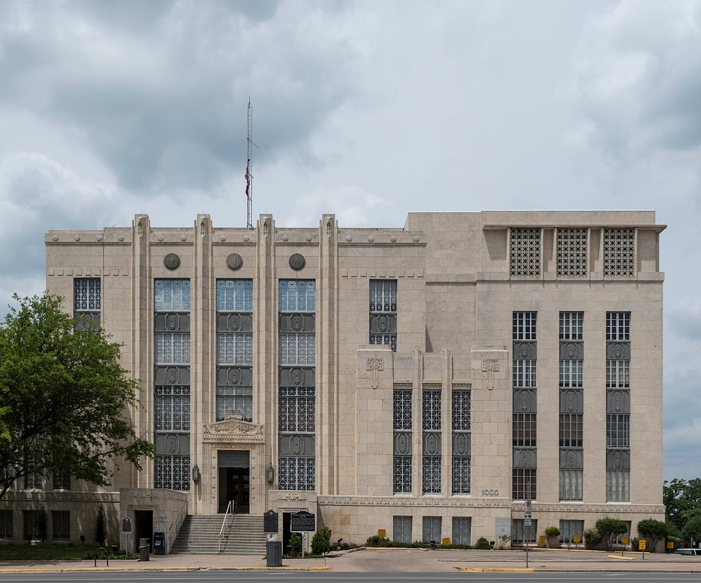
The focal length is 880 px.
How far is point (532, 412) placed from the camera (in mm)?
55000

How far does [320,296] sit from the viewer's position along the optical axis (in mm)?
54938

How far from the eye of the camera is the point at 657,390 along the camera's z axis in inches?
2165

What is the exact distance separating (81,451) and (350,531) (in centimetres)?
1727

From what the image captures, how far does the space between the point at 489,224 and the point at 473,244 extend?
5.90 ft

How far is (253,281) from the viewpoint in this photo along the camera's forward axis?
54969 millimetres

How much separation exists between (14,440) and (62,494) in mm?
9409

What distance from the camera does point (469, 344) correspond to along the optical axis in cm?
5653

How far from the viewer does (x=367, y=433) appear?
52156 mm

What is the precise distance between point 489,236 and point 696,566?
933 inches

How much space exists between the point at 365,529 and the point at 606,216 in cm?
2455

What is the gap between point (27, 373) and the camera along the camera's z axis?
44.6 meters

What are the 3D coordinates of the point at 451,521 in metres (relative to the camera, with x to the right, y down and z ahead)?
(5.87, 13.37, 51.03)

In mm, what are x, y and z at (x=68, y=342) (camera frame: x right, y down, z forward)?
(-15155, 2725, 47219)

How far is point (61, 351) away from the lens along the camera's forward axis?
4706 cm

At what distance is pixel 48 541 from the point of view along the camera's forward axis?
5312cm

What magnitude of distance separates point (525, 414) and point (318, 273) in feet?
51.4

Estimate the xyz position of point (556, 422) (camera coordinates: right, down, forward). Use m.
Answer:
(12.84, 8.16, 54.78)
